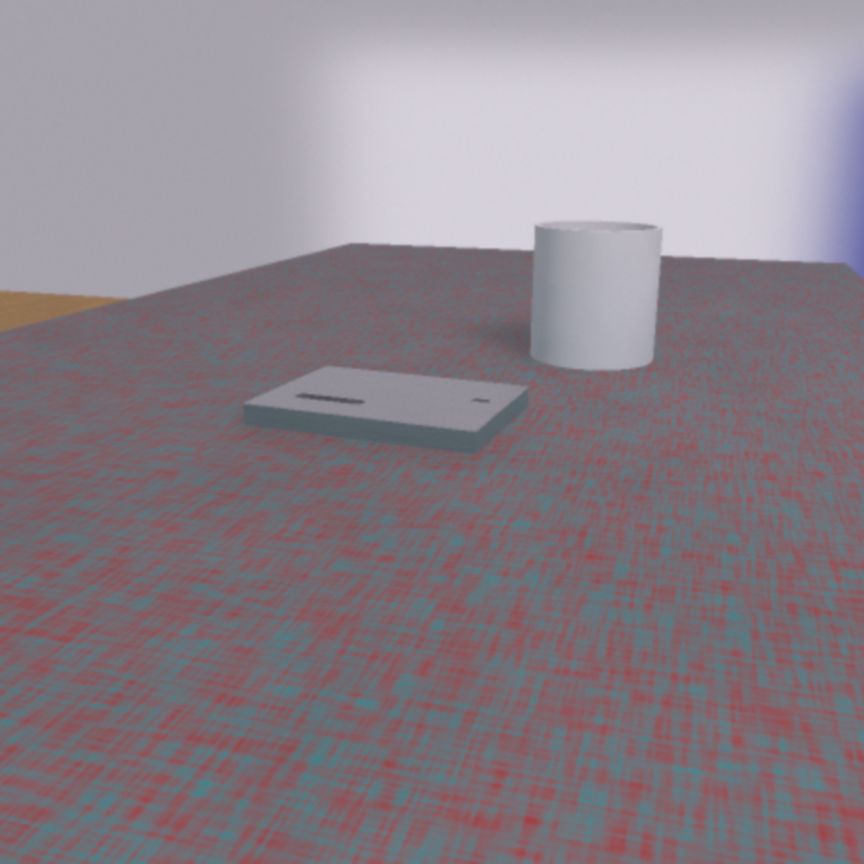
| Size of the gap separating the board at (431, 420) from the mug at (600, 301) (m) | 0.090 |
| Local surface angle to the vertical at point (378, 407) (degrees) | 90 |
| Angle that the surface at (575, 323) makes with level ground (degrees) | 90 |
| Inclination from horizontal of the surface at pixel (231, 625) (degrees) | 0 |
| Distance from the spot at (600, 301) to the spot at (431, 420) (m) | 0.171 |
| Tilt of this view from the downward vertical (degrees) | 72 |
